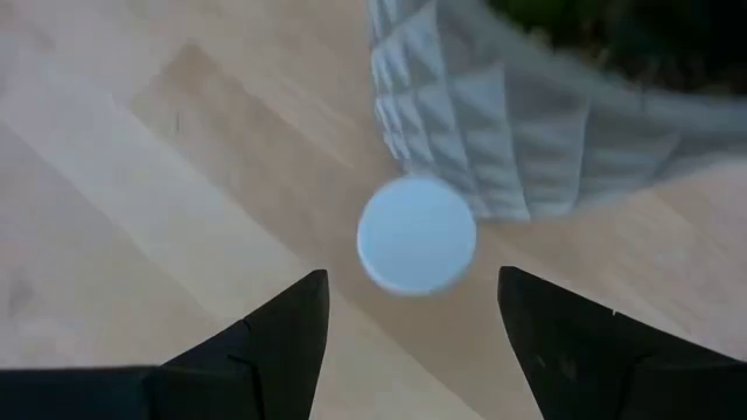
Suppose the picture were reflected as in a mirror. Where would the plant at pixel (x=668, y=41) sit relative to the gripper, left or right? Left
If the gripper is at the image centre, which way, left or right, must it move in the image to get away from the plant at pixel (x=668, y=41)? Left
